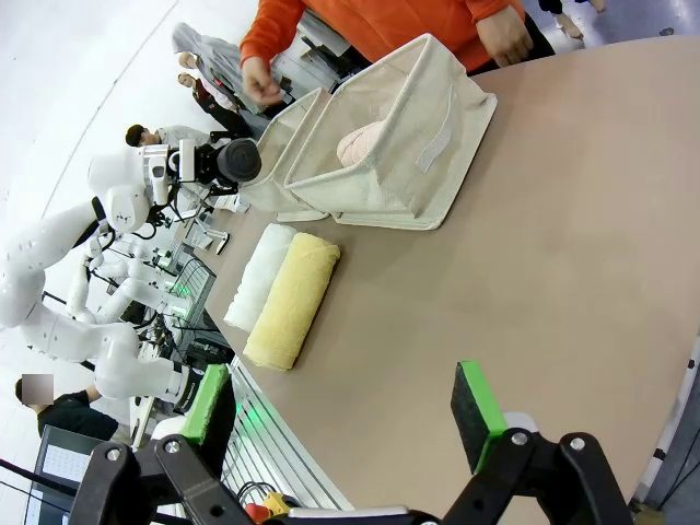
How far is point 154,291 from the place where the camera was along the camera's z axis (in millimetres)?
1985

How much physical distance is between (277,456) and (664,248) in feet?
2.556

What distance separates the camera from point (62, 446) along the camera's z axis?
954mm

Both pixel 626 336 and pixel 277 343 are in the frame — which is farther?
pixel 277 343

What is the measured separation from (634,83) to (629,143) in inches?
3.34

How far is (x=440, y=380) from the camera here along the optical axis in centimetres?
36.9

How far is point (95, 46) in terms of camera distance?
3.913 m

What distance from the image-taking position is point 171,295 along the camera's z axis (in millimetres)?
2052

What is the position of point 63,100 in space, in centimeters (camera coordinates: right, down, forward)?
(-370.4, -220.0, 384.4)

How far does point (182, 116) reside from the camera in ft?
15.595

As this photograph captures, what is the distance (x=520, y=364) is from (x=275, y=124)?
0.817 m

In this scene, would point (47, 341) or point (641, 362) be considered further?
point (47, 341)

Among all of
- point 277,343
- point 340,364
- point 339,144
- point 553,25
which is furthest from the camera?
point 553,25

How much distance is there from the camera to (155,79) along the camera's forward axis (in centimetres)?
451.6

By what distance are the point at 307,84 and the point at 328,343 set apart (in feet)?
12.699

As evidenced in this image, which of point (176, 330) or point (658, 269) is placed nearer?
point (658, 269)

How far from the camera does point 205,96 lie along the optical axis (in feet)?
13.635

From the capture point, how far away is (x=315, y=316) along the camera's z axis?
0.604m

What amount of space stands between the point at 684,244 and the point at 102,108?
223.48 inches

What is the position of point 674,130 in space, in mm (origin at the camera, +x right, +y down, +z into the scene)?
(294, -127, 259)

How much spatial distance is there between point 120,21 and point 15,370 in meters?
4.610

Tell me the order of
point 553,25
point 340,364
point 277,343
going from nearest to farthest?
point 340,364, point 277,343, point 553,25

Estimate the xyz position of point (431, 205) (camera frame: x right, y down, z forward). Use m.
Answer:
(0.096, -0.078, 0.465)
